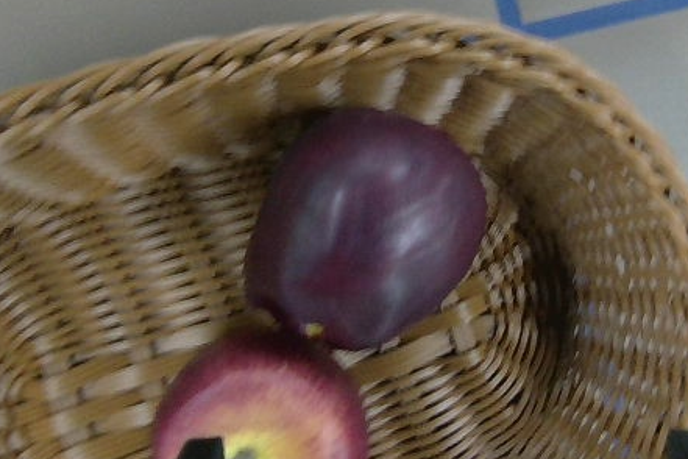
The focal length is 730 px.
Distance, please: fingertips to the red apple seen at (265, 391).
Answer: 95 mm
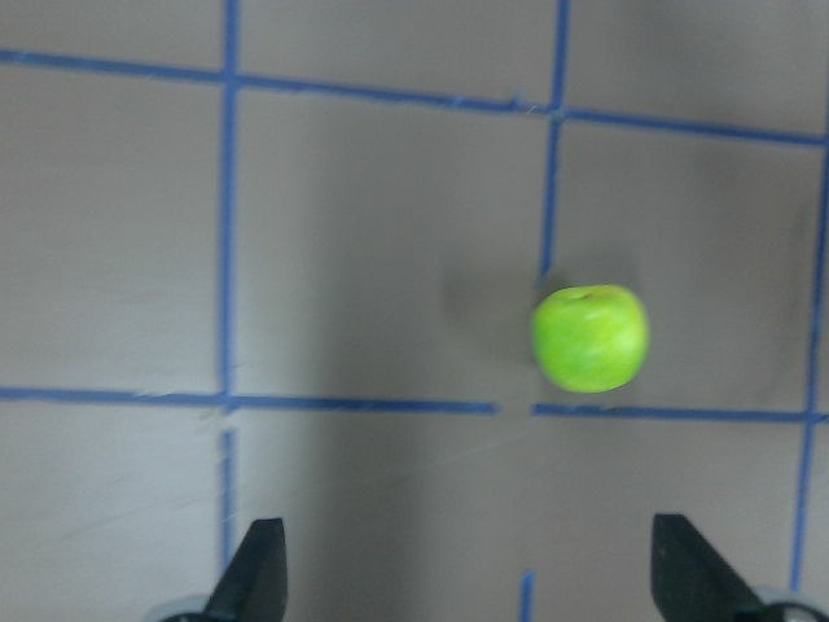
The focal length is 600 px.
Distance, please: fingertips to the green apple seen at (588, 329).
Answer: 276 mm
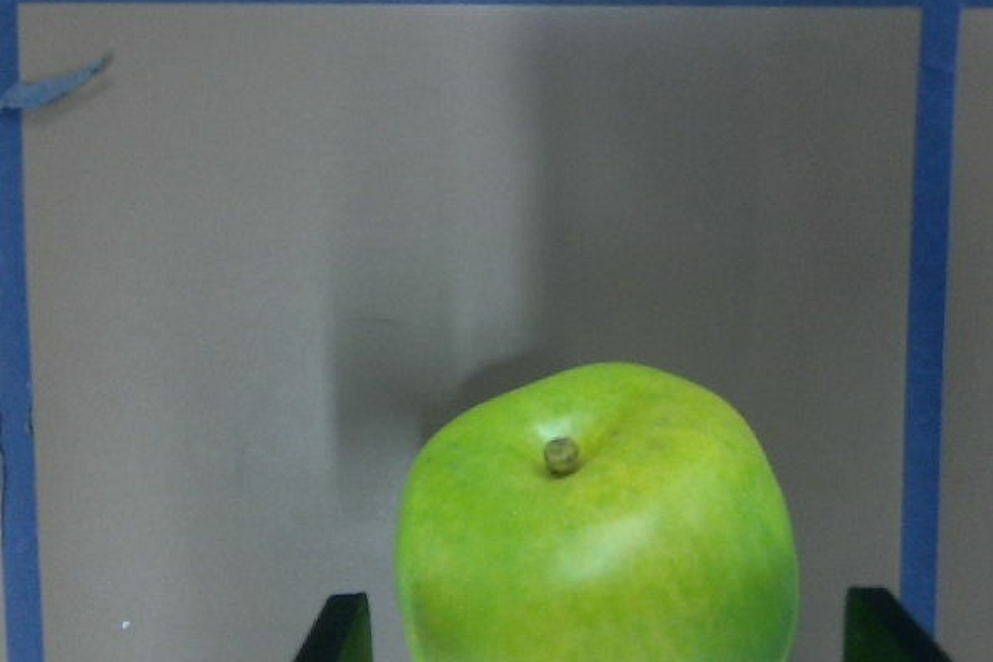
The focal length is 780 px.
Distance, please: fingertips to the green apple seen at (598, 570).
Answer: 28 mm
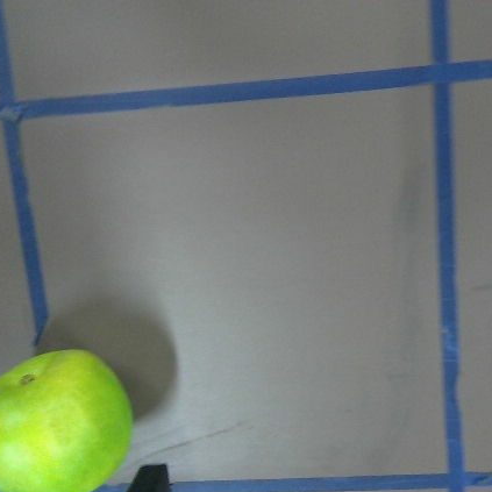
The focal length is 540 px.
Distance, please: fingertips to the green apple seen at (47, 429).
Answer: 169 mm
